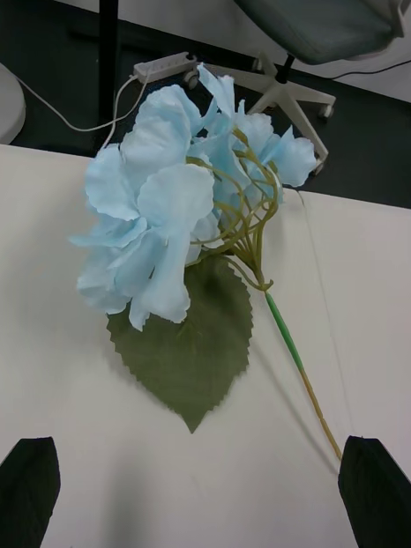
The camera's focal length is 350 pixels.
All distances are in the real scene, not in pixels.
[INFO] spatial distance the point at (295, 77) to the point at (396, 455): 73.4 in.
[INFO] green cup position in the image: No green cup in this image.
[INFO] the power strip camera depth: 55.9 in.
[INFO] the point at (330, 51) vs the point at (50, 389) nearer camera: The point at (50, 389).
